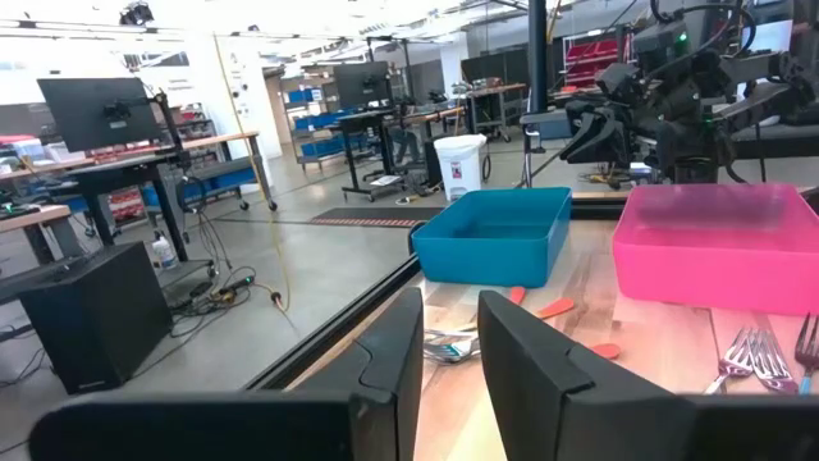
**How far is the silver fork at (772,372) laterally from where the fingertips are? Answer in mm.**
For the silver fork at (772,372): 275 millimetres right.

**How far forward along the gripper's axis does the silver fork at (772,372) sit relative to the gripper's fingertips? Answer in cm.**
The silver fork at (772,372): 17.4 centimetres.

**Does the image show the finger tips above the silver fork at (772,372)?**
Yes.

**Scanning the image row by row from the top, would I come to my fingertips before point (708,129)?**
No.

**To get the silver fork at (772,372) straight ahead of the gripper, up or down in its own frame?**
It's down.

